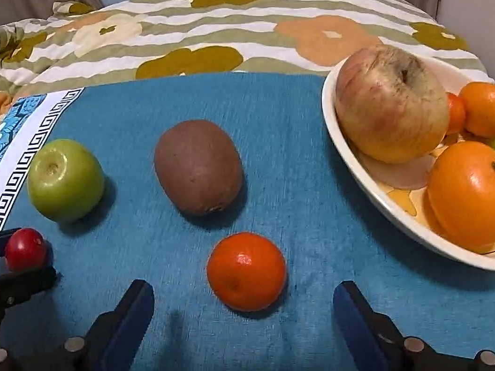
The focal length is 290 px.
The true width of the small orange mandarin is 1.5 in.
The range from the camera to the small orange mandarin is 4.7 in.
